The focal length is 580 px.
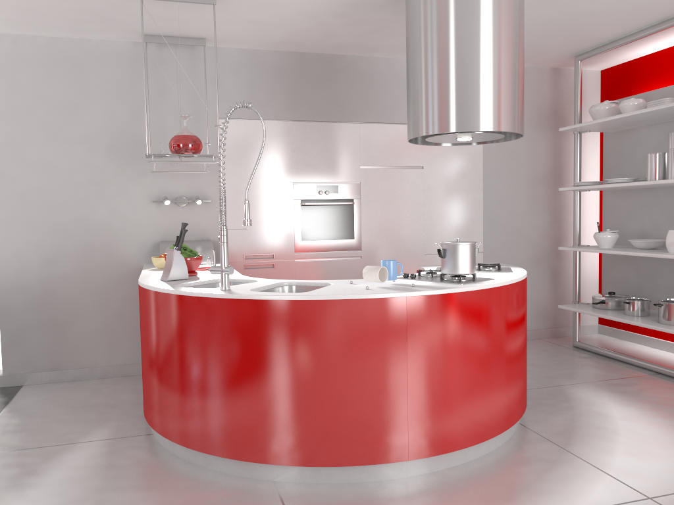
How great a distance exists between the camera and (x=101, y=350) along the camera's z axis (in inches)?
179

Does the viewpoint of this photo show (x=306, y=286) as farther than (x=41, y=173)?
No

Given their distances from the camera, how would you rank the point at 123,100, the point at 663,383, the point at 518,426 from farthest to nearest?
the point at 123,100 > the point at 663,383 > the point at 518,426

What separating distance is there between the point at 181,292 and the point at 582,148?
4.43 metres

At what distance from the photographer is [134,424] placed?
11.5 ft

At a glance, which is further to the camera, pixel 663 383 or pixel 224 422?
pixel 663 383

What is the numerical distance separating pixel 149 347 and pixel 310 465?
111cm

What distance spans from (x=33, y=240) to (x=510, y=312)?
11.4 feet

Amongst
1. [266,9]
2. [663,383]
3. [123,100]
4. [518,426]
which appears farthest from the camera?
[123,100]

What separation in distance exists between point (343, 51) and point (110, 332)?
2957 millimetres

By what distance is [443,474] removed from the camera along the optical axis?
9.06 feet

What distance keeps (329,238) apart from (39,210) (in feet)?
7.45

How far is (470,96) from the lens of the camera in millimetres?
2981

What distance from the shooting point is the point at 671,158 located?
4.05 metres

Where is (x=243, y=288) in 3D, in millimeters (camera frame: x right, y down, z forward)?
(-463, 180, 2879)

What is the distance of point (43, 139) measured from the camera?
4.35 m

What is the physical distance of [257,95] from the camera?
478 cm

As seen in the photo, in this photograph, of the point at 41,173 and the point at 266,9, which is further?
the point at 41,173

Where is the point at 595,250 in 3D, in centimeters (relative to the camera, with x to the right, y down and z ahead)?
(205, -1, 463)

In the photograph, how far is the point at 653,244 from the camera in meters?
4.46

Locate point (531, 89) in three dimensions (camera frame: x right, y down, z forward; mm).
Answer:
(1835, -1537, 5506)

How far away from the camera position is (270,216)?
487cm

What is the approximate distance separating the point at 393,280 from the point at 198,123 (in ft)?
8.20
